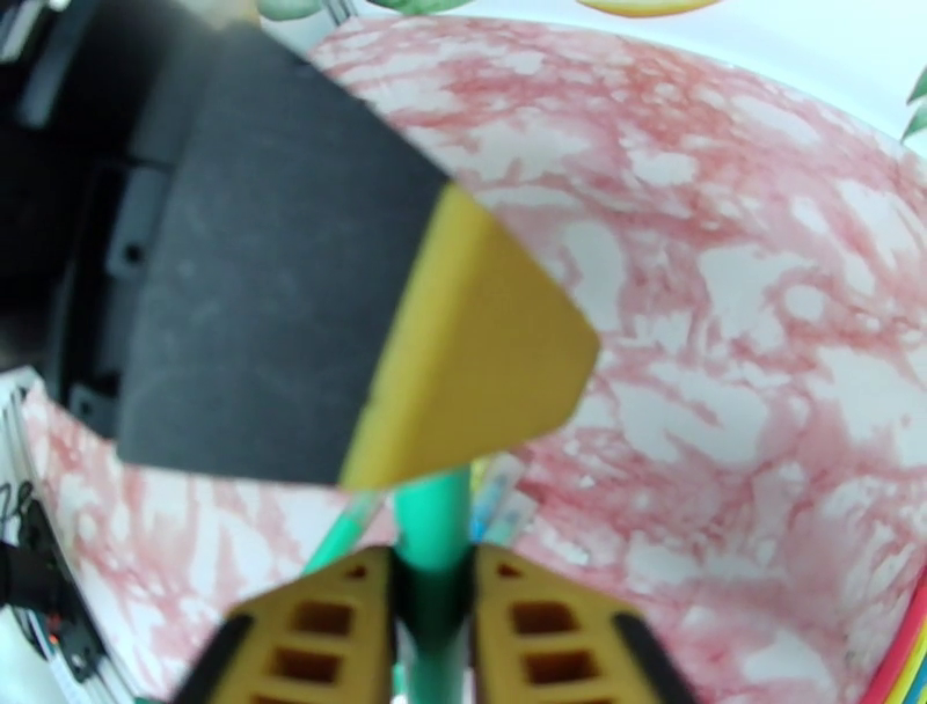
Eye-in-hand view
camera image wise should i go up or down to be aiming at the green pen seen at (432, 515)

Up in the wrist-cam view.

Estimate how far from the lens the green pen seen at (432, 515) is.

It's roughly 7.7 cm from the lens.

